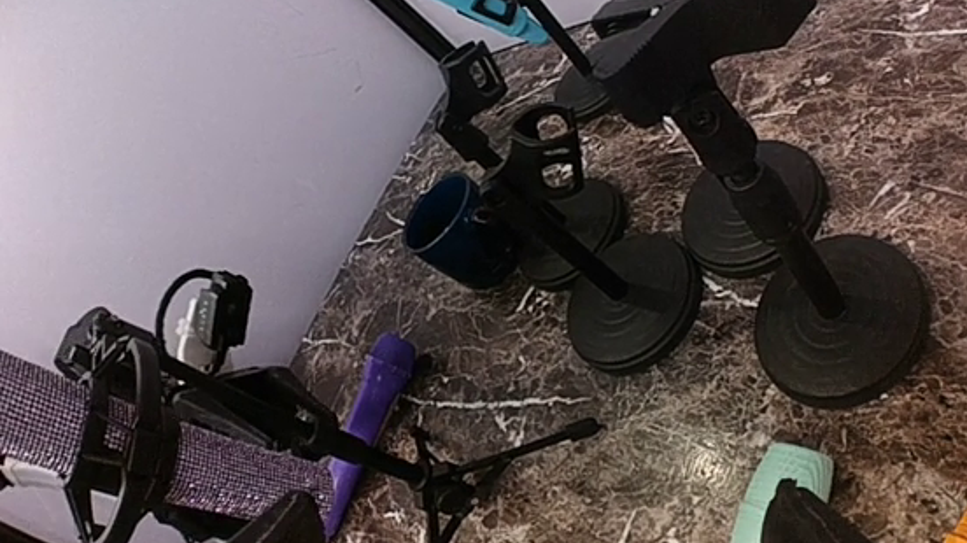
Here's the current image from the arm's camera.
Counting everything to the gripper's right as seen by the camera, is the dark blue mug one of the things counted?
no
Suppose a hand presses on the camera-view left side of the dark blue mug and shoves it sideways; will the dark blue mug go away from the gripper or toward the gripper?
toward the gripper
